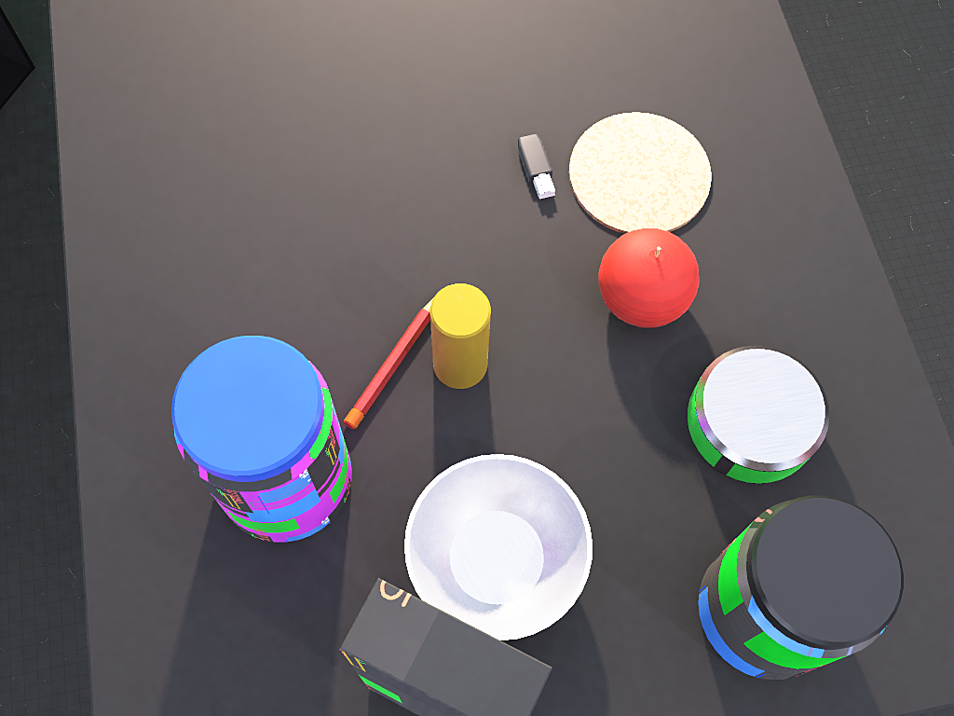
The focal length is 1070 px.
**Can you tell how far the jar near (263, 437) is from the camera?**
55.1 centimetres

**What's the z-distance of the can near (757, 414) from the camera?**
67.2 centimetres

**Give me the depth of the pencil near (388, 367).**
70.8 centimetres

**Quick one: depth of the cylinder near (460, 335)?**
63.5 centimetres

**Please compute the straight-line distance between the cylinder near (460, 335) and the jar near (263, 437).**
14.2 centimetres

